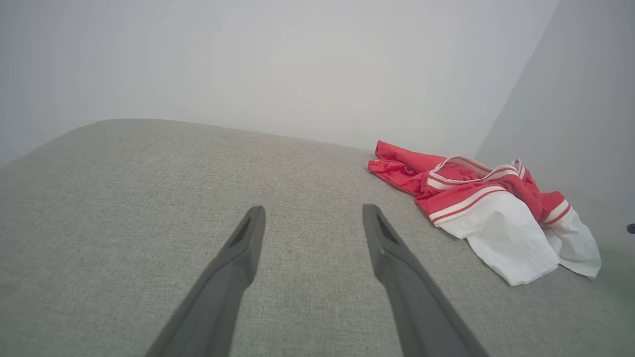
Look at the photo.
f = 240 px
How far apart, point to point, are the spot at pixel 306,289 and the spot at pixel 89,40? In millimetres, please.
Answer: 693 millimetres
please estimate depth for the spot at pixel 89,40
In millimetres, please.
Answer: 504 millimetres
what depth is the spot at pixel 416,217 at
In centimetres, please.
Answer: 28.8 centimetres
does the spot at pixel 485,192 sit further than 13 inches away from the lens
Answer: No
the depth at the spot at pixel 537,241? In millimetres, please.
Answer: 235 millimetres
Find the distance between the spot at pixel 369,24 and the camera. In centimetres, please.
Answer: 54.1 centimetres
